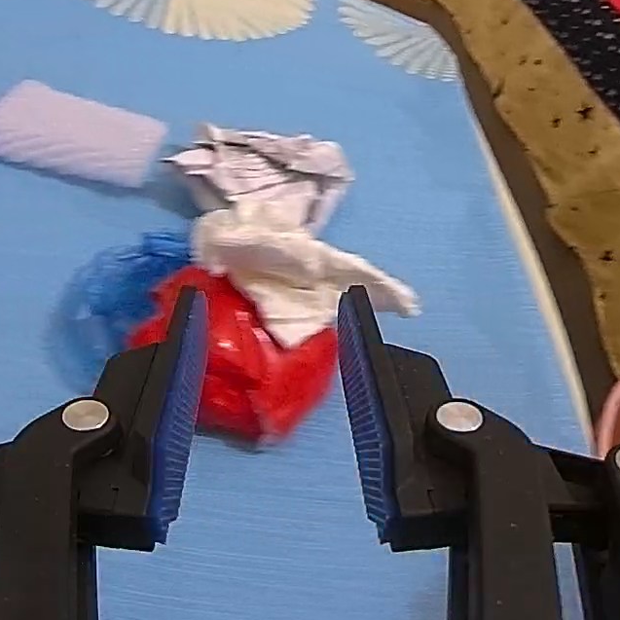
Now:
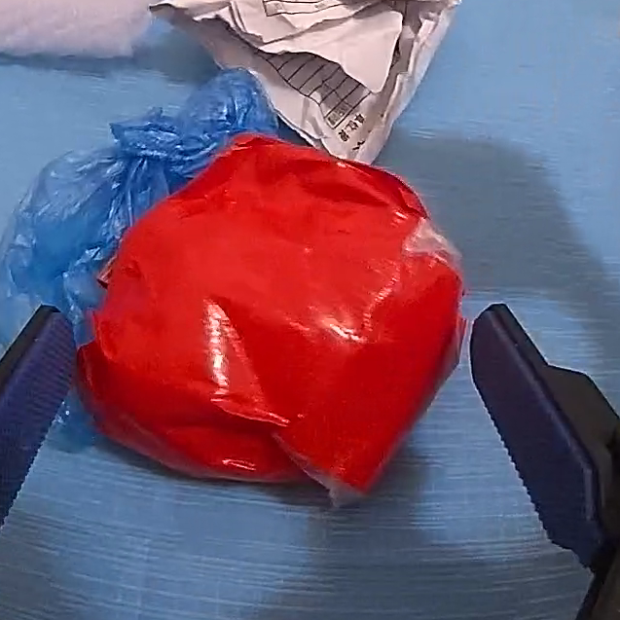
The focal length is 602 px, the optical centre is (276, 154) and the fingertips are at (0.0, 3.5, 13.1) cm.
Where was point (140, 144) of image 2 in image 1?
[160, 247]
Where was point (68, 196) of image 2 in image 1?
[115, 272]
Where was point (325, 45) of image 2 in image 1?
[266, 199]
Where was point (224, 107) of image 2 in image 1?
[206, 232]
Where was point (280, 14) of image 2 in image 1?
[241, 176]
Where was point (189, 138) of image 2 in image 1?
[191, 248]
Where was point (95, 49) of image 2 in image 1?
[118, 180]
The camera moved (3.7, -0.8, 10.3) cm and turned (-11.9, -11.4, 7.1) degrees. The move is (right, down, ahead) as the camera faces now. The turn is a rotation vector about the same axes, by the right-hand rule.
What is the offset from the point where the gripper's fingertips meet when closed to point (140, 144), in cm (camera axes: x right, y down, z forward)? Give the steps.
In image 1: (160, 247)
Lens distortion: small
With the camera's turn undone = (160, 247) rotated by (11.9, 11.4, -7.1) degrees = (286, 126)
Shift in x = 286 − 140 = 146 px
Pixels from centre = 286 − 276 = 10 px
Depth = (focal length × move right − pixels from centre × move ahead) / shift = (602 × 3.7 − 10 × 10.3) / 146 = (2227.4 − 103) / 146 = 2124.4 / 146 = 14.6 cm
Right of the camera = (x − centre x) × depth / focal length = (140 − 276) × 14.6 / 602 = -3.3 cm
Down from the camera = (y − centre y) × depth / focal length = (144 − 154) × 14.6 / 602 = -0.2 cm
Offset = (right, down, depth) − fingertips = (-3.3, -0.2, 14.6) − (0.0, 3.5, 13.1) = (-3.3, -3.7, 1.5) cm
Between the fingers? no
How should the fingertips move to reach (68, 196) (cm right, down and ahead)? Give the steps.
In image 1: (115, 272)
Lens distortion: small
With the camera's turn undone = (115, 272) rotated by (11.9, 11.4, -7.1) degrees = (248, 155)
Shift in x = 248 − 68 = 180 px
Pixels from centre = 248 − 276 = -28 px
Depth = (focal length × move right − pixels from centre × move ahead) / shift = (602 × 3.7 − (-28) × 10.3) / 180 = (2227.4 − (-288.4)) / 180 = 2515.8 / 180 = 14.0 cm
Right of the camera ≈ -5.0 cm
Down from the camera ≈ 1.0 cm
Offset = (right, down, depth) − fingertips = (-5.0, 1.0, 14.0) − (0.0, 3.5, 13.1) = (-5.0, -2.5, 0.9) cm
Between the fingers? no
